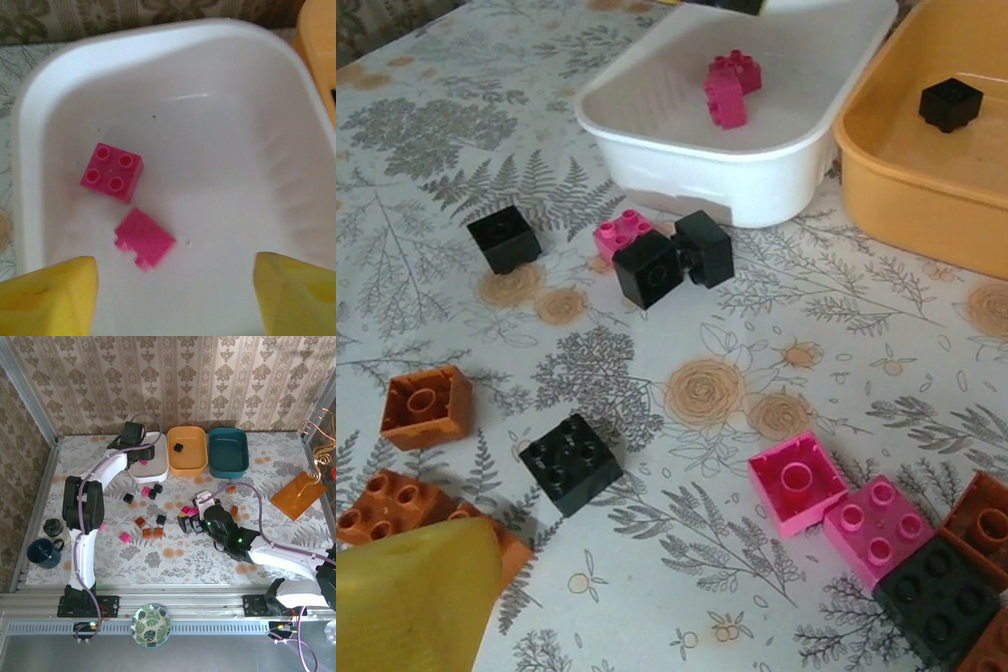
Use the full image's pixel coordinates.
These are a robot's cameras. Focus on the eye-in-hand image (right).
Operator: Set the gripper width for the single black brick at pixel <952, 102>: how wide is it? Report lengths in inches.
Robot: around 1.7 inches
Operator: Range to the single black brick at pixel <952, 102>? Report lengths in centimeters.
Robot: around 38.9 centimeters
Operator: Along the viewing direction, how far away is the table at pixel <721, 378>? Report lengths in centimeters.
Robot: around 28.5 centimeters
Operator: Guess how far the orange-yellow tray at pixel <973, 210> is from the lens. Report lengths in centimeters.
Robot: around 28.0 centimeters
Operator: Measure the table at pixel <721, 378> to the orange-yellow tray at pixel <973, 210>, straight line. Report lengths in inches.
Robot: around 6.1 inches
